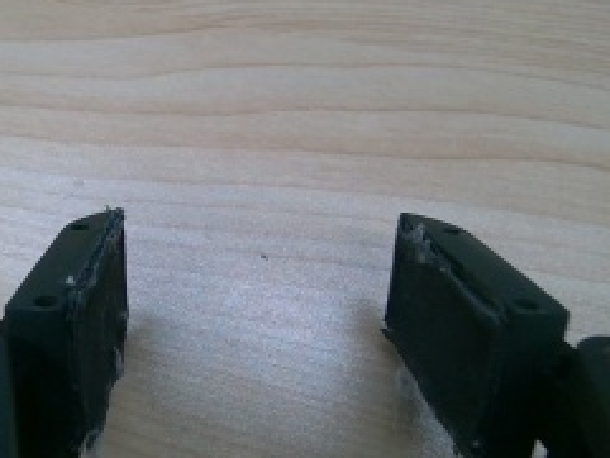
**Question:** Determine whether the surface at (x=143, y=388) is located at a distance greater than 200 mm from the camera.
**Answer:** No.

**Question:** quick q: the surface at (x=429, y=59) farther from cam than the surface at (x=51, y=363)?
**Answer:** Yes.

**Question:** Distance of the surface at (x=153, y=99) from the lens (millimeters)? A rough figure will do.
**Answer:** 138 mm or so.

